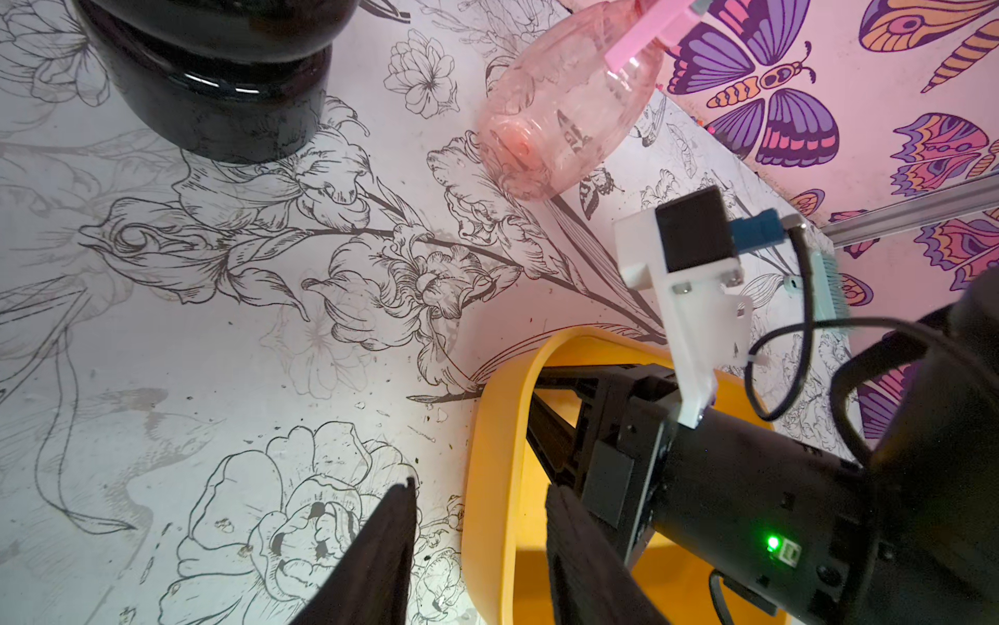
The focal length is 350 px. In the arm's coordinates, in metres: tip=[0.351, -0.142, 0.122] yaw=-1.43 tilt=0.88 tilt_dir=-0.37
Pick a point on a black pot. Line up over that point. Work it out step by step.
Black pot: at (217, 80)
Spot straight below the gripper: (378, 459)
Offset right in the image ≈ -0.087 m
Offset up in the image ≈ 0.142 m
Image right, in the arm's axes = (cos(yaw), sin(yaw)) = (cos(-1.43), sin(-1.43)) = (0.140, -0.990)
Image up, in the arm's axes = (-sin(yaw), cos(yaw)) = (0.990, 0.140)
Move = offset right * image right + offset up * image up = -0.087 * (0.140, -0.990) + 0.142 * (0.990, 0.140) = (0.128, 0.106) m
Goal = tip + move = (0.351, -0.142) + (0.128, 0.106) = (0.479, -0.036) m
Distance to move = sqrt(0.128^2 + 0.106^2) = 0.166 m
Lined up before moving (within 0.02 m)? 0.166 >= 0.02, so no
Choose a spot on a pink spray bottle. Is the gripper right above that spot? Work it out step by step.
Pink spray bottle: at (563, 109)
Spot straight below the gripper: (378, 459)
Offset right in the image ≈ 0.072 m
Offset up in the image ≈ 0.181 m
Image right, in the arm's axes = (cos(yaw), sin(yaw)) = (cos(-1.43), sin(-1.43)) = (0.140, -0.990)
Image up, in the arm's axes = (-sin(yaw), cos(yaw)) = (0.990, 0.140)
Move = offset right * image right + offset up * image up = 0.072 * (0.140, -0.990) + 0.181 * (0.990, 0.140) = (0.189, -0.046) m
Goal = tip + move = (0.351, -0.142) + (0.189, -0.046) = (0.540, -0.188) m
Distance to move = sqrt(0.189^2 + (-0.046)^2) = 0.195 m
Lined up (within 0.02 m)? 0.195 >= 0.02, so no
